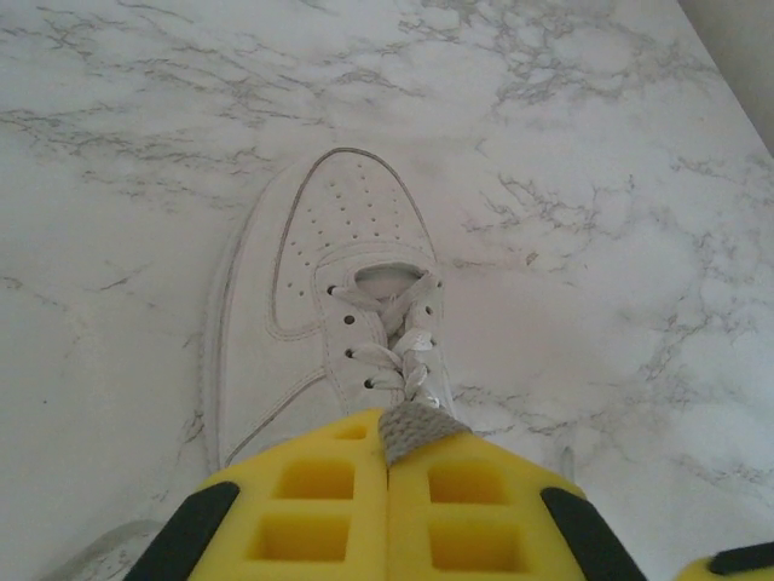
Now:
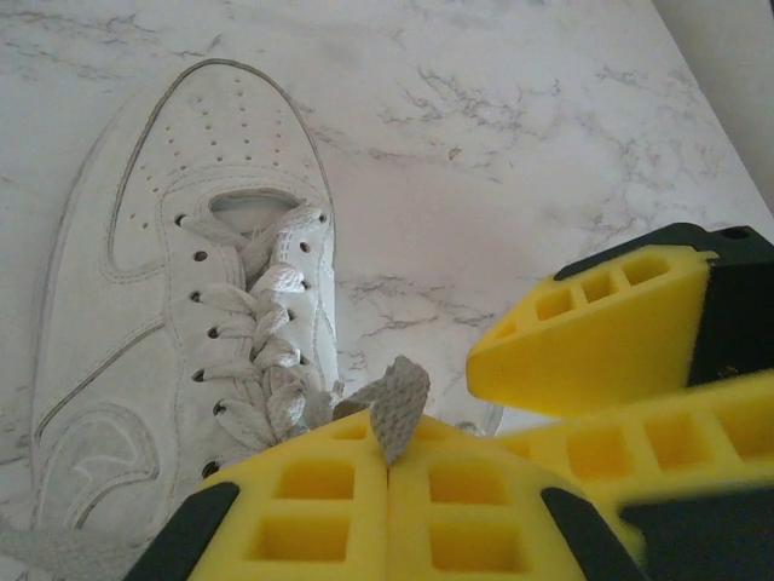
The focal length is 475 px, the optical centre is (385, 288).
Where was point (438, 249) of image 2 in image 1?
[515, 357]
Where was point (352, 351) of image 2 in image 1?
hidden
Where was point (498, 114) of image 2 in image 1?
[574, 215]
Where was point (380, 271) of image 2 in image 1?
[460, 381]
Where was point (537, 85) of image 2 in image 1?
[611, 182]
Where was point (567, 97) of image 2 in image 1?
[641, 192]
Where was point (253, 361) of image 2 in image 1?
hidden
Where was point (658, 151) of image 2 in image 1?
[735, 243]
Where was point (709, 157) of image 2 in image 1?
out of view
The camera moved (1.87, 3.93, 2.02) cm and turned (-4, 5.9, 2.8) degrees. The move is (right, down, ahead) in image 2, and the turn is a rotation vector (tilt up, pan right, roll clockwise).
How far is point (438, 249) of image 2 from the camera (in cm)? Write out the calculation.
Same point in image 1: (515, 357)
Lens distortion: small
With the camera's turn undone = (515, 357) rotated by (4, -5.9, -2.8) degrees = (465, 317)
Disparity in y = 317 - 249 = 68 px
Pixels from centre = 317 - 288 = 29 px
Depth = (focal length * move down - pixels from centre * move ahead) / disparity = (475 * 3.93 - 29 * 2.02) / 68 = (1866.75 - 58.58) / 68 = 1808.17 / 68 = 26.6 cm
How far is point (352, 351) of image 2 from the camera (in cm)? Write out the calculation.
Same point in image 1: hidden, so can't triangulate
Depth by eye ≈ 22.2 cm
